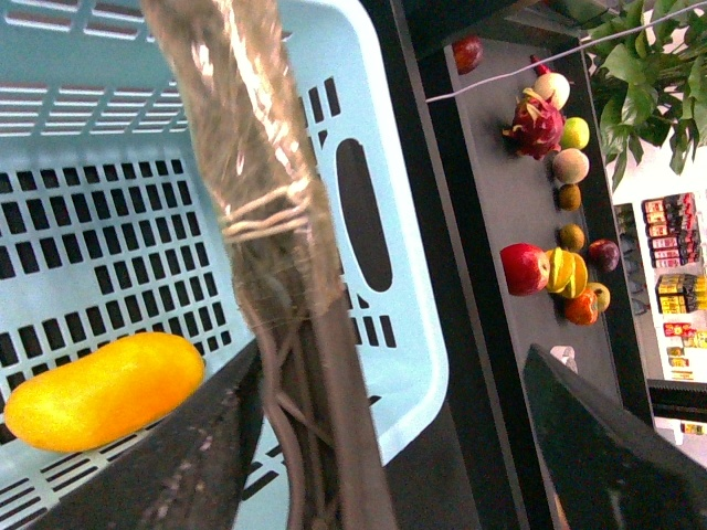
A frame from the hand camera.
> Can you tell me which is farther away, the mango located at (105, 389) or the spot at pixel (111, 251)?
It would be the spot at pixel (111, 251).
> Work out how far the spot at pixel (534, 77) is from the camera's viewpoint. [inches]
Somewhere near 41.2 inches.
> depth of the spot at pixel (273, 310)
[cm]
That's 7.4 centimetres.
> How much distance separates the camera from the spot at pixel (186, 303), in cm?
Estimated at 37.7 centimetres.
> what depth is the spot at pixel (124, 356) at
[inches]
11.7 inches.
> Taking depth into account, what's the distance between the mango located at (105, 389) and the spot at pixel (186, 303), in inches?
I get 4.3 inches.
